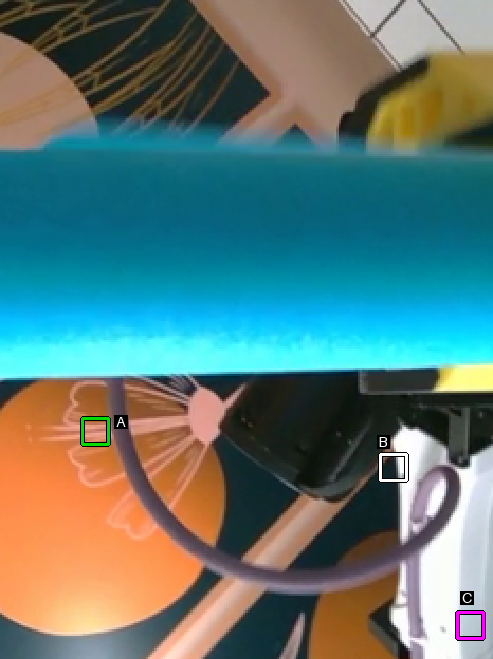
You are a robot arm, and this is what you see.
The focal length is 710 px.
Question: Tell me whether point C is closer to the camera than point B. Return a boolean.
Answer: True

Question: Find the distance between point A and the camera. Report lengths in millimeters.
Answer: 735mm

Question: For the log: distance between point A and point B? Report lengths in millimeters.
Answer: 331mm

